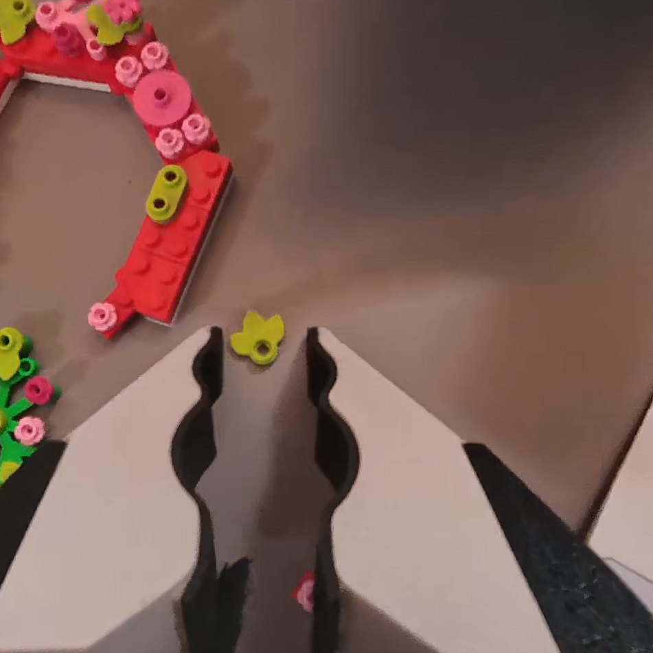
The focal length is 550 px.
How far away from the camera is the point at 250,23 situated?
175 millimetres

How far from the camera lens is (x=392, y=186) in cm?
16.7

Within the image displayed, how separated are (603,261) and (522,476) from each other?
0.06m

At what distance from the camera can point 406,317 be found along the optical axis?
0.16 m

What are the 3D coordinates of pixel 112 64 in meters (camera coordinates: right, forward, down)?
(-0.061, 0.158, -0.072)

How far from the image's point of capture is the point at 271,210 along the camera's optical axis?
0.16m

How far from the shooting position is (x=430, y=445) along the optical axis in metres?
0.10

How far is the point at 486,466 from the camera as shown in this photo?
0.09 m

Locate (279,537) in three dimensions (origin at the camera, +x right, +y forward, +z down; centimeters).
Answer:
(-1.3, 14.3, 5.8)

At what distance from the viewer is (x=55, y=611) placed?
0.197 feet

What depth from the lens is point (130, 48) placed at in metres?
0.16

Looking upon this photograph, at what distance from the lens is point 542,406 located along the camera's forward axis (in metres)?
0.16

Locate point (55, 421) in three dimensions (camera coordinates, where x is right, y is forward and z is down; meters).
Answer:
(-0.077, 0.146, 0.027)
